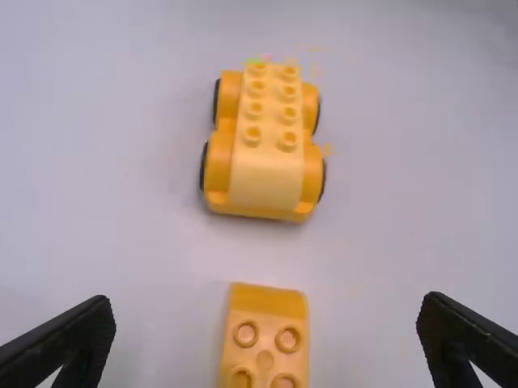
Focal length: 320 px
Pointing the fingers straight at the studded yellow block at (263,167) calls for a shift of 0 centimetres left and 2 centimetres up.
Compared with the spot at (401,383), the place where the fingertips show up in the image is higher.
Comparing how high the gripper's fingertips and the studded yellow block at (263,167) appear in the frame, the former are lower.
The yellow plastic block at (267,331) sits 12 centimetres from the camera.
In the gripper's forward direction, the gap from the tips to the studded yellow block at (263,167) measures 6 centimetres.
